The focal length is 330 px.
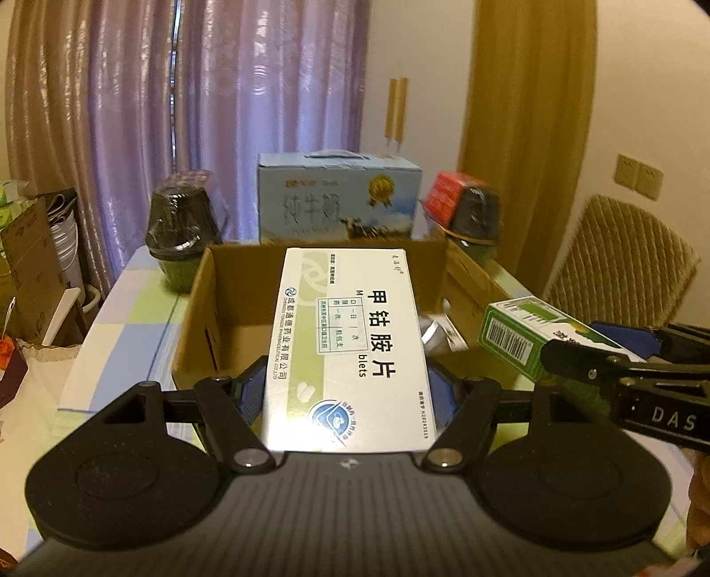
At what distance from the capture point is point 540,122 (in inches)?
28.36

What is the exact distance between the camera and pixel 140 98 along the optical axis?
1.042 m

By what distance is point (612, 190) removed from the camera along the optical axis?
0.734 m

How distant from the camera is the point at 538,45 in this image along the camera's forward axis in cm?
59.4

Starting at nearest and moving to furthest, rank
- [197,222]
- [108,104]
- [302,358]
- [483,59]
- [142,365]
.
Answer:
1. [302,358]
2. [142,365]
3. [197,222]
4. [483,59]
5. [108,104]

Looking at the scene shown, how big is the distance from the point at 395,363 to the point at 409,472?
8.4cm

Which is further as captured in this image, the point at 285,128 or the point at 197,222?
the point at 285,128

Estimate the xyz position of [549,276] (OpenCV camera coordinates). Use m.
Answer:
(0.712, -0.014, 1.012)

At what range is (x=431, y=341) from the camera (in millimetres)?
384

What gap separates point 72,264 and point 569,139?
196.0 centimetres

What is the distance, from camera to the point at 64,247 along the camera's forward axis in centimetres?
100.1

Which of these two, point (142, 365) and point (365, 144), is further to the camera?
point (365, 144)

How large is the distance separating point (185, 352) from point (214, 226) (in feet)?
0.977

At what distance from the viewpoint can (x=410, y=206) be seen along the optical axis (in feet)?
1.853

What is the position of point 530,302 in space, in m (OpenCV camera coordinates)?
(0.130, 0.016, 0.210)

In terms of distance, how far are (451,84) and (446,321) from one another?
613mm

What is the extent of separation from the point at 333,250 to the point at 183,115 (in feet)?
4.435

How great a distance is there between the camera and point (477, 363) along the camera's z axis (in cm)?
27.6

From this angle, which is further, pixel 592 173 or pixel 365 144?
pixel 365 144

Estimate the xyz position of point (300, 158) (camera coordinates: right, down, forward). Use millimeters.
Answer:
(-81, -208, 530)

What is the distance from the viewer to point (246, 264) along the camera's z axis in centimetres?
40.4

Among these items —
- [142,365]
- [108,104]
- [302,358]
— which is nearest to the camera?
[302,358]

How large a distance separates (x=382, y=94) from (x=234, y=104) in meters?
0.636
